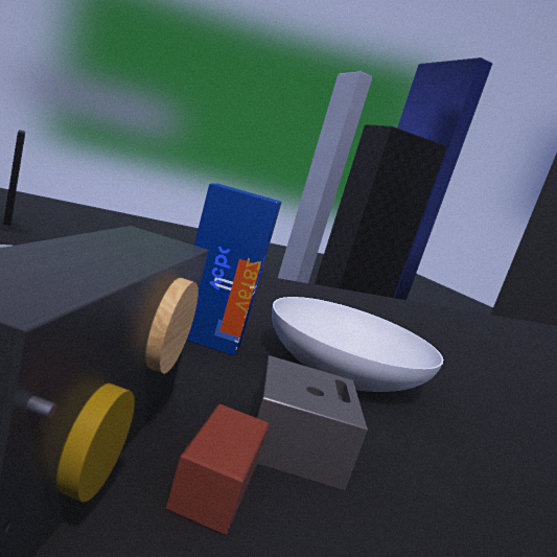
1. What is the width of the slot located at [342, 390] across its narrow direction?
7 mm.
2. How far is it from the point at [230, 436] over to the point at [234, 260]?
182 mm.
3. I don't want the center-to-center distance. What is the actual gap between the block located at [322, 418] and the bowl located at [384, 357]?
44 mm.
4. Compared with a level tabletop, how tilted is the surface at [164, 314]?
61 degrees.
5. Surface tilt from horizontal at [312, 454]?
90 degrees.
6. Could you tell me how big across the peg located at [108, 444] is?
44 mm.
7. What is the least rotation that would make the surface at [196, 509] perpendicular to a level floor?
0 degrees.
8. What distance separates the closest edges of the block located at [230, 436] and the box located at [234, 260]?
142 mm.
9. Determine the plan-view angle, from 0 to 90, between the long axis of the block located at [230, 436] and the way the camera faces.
7 degrees.
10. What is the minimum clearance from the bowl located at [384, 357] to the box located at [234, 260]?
18 mm.
